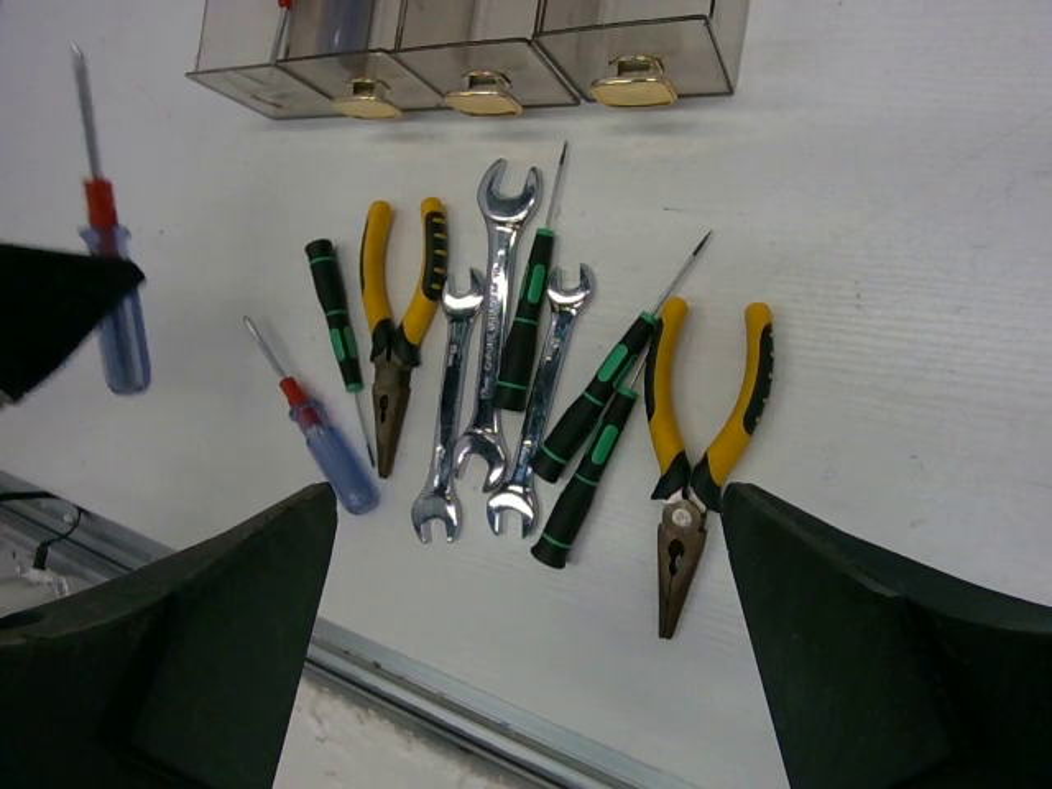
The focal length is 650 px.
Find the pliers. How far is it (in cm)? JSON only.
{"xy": [692, 492], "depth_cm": 30.1}
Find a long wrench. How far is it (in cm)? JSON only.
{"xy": [505, 214], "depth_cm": 35.9}
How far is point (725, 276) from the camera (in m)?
0.307
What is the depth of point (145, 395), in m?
0.498
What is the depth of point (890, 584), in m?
0.085
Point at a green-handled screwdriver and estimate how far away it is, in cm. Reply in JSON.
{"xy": [326, 275], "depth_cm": 40.1}
